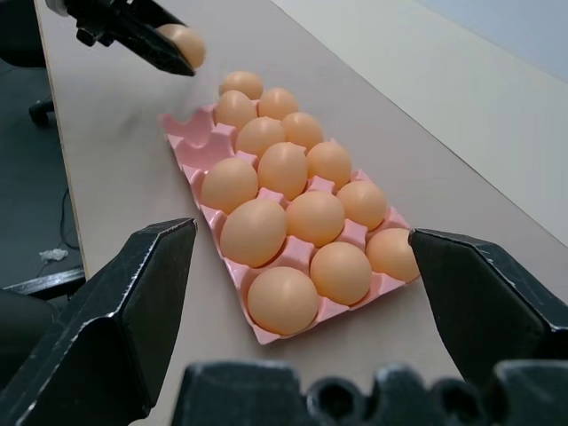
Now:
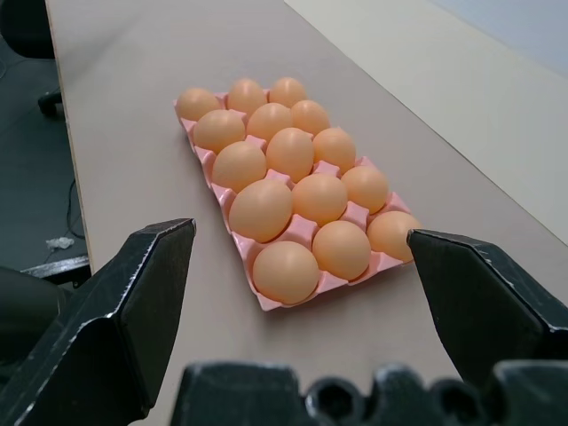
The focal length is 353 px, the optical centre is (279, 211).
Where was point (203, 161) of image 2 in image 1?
[191, 180]
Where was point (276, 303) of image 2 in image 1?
[273, 335]
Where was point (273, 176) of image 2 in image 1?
[266, 195]
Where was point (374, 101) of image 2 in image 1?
[369, 107]
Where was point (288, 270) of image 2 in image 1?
[284, 300]
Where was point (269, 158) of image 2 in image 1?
[261, 175]
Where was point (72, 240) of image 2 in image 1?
[66, 252]
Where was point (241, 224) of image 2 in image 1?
[234, 248]
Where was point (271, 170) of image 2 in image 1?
[263, 189]
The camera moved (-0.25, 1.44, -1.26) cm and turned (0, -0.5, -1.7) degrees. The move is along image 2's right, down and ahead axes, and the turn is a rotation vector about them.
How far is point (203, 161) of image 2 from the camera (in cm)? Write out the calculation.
Match in image 1: (191, 180)
Lens distortion: small
With the camera's turn undone = (191, 180) rotated by (0, 0.5, 1.7) degrees = (195, 178)
Parallax in y = 178 − 161 = 17 px
Pixels from centre = 178 − 211 = -33 px
Depth = (focal length × move down − pixels from centre × move ahead) / parallax = (353 × 1.44 − (-33) × (-1.26)) / 17 = (508.32 − 41.58) / 17 = 466.74 / 17 = 27.5 cm
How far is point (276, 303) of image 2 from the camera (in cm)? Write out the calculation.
Match in image 1: (273, 335)
Lens distortion: small
With the camera's turn undone = (273, 335) rotated by (0, 0.5, 1.7) degrees = (272, 335)
Parallax in y = 335 − 303 = 32 px
Pixels from centre = 335 − 211 = 124 px
Depth = (focal length × move down − pixels from centre × move ahead) / parallax = (353 × 1.44 − 124 × (-1.26)) / 32 = (508.32 − (-156.24)) / 32 = 664.56 / 32 = 20.8 cm
